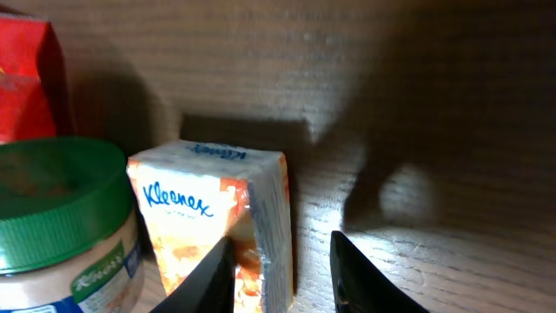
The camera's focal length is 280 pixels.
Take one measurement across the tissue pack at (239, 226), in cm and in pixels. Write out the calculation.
Actual size: about 5.5 cm
Edges: (147, 230), (290, 224)
Size in the image = sqrt((290 - 147)^2 + (230 - 224)^2) = 143 px
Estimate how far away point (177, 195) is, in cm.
9.6
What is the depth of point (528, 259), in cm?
7.9
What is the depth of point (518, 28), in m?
0.062
